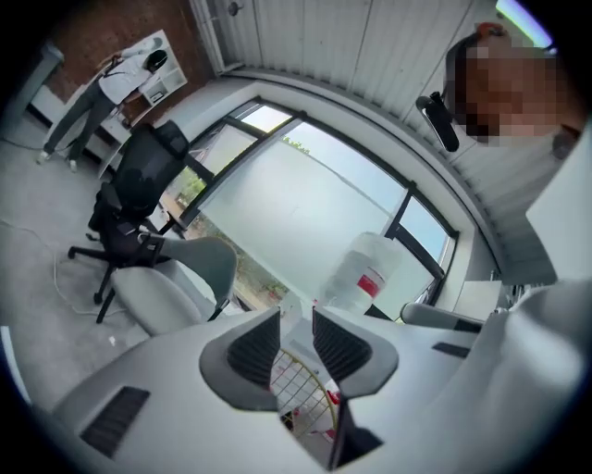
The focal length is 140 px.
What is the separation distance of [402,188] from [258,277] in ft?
6.07

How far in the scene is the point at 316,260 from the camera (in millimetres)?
1227

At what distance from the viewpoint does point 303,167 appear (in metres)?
1.43

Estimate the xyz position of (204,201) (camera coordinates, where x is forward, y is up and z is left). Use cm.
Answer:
(133.2, 38.4, 99.0)

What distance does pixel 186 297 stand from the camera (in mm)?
619

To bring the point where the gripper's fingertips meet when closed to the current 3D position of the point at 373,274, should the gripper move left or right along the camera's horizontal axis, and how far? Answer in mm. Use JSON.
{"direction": "right", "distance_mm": 319}

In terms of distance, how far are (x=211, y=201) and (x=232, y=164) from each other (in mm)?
471

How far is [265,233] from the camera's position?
1.29m

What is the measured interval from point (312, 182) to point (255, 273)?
1061 mm

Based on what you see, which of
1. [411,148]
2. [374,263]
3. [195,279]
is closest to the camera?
[374,263]

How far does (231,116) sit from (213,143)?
1.748 ft

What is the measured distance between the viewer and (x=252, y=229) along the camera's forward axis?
130.4 cm

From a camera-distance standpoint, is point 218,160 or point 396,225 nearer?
point 396,225

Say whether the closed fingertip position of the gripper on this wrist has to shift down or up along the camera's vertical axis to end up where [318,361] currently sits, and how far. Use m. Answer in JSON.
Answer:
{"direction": "down", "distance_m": 0.437}

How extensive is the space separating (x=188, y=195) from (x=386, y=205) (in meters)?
2.29

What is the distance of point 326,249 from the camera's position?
1244 mm

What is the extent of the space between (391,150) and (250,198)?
162.2cm

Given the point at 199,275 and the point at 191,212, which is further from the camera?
the point at 191,212

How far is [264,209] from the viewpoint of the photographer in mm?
1339

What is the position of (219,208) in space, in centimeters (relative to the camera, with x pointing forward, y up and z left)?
(135.7, 29.7, 81.2)

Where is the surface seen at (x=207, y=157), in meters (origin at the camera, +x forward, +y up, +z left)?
(1.551, 1.066, 1.196)

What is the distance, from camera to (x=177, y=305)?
20.18 inches

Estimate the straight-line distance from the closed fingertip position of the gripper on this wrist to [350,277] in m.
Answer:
0.52

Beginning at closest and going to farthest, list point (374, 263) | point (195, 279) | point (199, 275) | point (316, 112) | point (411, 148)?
point (374, 263) → point (199, 275) → point (195, 279) → point (411, 148) → point (316, 112)

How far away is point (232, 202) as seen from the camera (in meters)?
1.37

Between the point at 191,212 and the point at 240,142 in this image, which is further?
the point at 240,142

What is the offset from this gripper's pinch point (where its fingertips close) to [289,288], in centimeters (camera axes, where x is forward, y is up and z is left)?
(108.5, -40.6, 6.4)
